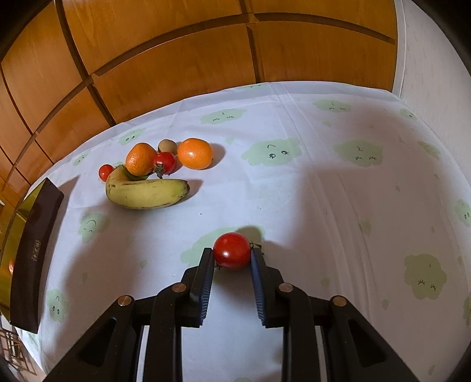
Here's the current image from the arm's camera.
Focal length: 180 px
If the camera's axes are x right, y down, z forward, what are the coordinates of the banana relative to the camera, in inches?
-2.9, -0.4, 6.1
